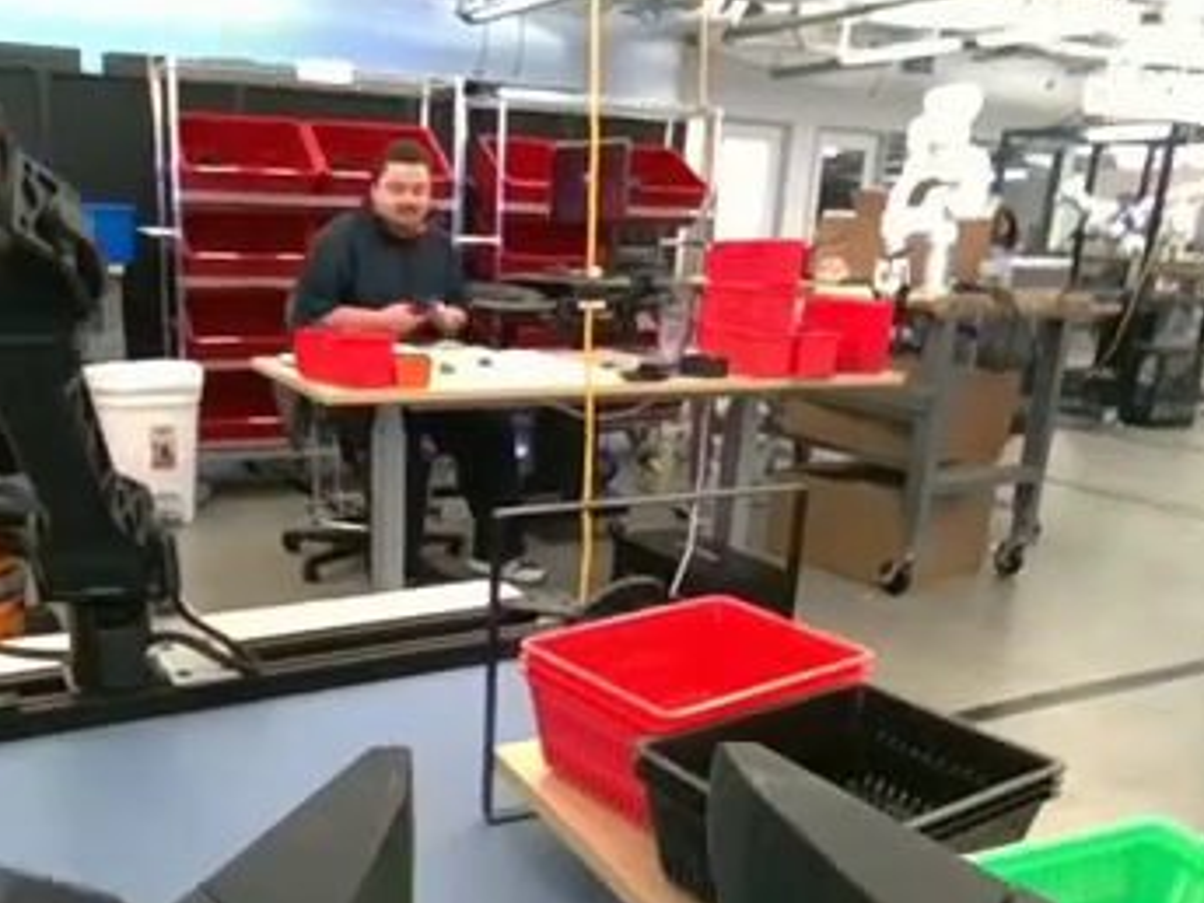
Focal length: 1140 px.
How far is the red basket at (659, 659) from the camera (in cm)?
55.6
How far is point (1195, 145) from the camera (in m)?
4.364
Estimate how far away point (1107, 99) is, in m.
4.412
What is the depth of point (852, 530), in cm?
355.6
